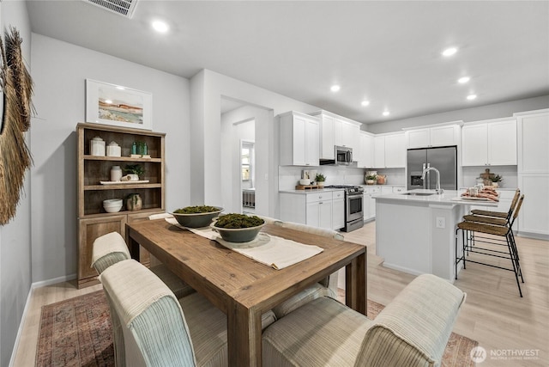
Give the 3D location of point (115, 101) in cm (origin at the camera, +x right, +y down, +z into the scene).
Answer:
(-195, -100, 296)

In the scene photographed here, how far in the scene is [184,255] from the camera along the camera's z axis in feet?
3.70

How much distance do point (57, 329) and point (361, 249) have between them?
2.31 m

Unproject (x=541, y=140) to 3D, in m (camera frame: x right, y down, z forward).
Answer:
(4.58, -0.74, 4.14)

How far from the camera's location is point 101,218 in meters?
2.60

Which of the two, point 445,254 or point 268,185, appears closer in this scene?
point 445,254

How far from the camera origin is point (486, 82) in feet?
12.9

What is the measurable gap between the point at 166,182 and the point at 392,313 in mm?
3364

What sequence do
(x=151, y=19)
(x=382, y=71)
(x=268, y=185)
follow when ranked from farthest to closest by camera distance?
(x=268, y=185) → (x=382, y=71) → (x=151, y=19)

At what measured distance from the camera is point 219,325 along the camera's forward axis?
1.08 meters

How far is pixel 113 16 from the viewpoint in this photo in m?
2.29

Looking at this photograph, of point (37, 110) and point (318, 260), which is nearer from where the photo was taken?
point (318, 260)

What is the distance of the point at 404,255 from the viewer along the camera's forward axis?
112 inches

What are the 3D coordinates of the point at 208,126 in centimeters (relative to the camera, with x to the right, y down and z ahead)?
(-92, -79, 335)

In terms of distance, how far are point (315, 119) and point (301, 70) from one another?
4.67ft

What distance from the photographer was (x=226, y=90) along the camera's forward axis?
3623 mm

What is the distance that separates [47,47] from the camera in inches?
101

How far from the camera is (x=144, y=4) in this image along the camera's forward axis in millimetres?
2135

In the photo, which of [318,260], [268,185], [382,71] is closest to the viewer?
[318,260]

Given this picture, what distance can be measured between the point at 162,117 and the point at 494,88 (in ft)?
18.0

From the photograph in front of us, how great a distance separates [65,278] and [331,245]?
305 cm

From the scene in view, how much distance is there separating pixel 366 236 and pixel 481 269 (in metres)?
1.75

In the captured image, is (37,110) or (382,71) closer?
(37,110)
